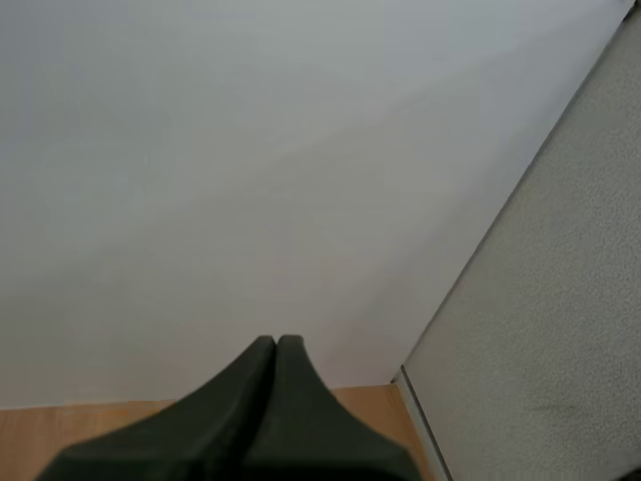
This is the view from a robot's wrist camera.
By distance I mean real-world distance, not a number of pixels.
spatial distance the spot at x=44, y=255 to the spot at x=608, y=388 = 21.9 inches
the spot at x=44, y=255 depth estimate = 14.8 inches
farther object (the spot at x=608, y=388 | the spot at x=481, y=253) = the spot at x=481, y=253
